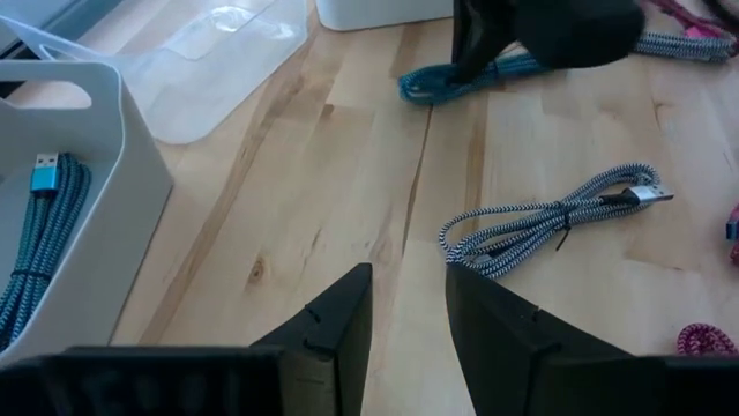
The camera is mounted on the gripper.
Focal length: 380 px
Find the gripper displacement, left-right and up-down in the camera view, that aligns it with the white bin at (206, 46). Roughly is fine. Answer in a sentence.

For the TCP to aim directly at the white bin at (206, 46), the required in-plane correction is 171 millimeters left and 82 millimeters up.

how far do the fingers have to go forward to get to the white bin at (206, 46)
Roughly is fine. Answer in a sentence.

Depth-wise, along the approach, the white bin at (206, 46) lies in front of the fingers by 292 millimeters.

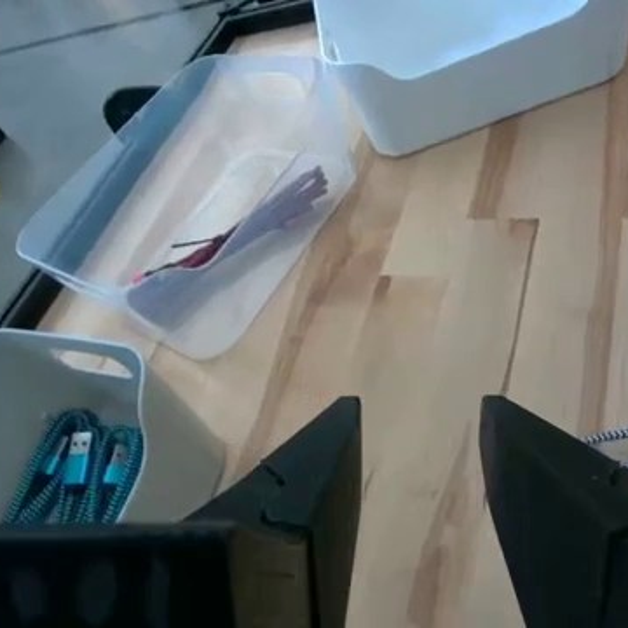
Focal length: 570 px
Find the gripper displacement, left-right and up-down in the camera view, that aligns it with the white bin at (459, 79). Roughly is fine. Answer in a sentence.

For the TCP to aim directly at the white bin at (459, 79), the required in-plane correction is 45 millimeters right and 76 millimeters up.

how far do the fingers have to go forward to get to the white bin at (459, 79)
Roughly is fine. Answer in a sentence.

Depth-wise, along the approach, the white bin at (459, 79) lies in front of the fingers by 284 millimeters.

